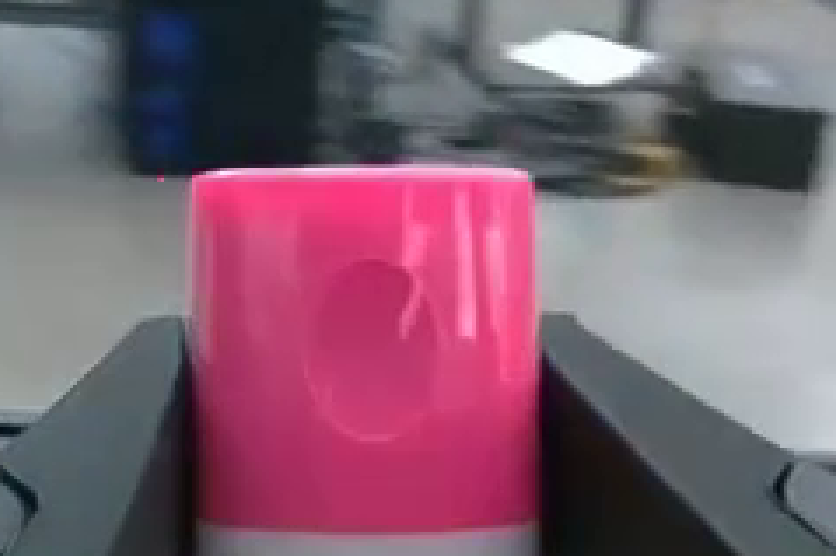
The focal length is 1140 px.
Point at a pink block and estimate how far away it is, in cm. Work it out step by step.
Position in the image: (365, 305)
Edge pixels: (194, 391), (536, 391)
Size in the image = 536 − 194 = 342 px
True size ≈ 2.7 cm
Distance from the camera = focal length × true size ÷ size in the image = 1140 × 2.7 ÷ 342 = 9.0 cm
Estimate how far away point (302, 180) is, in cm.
9.0
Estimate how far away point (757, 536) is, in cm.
6.4
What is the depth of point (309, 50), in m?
2.603
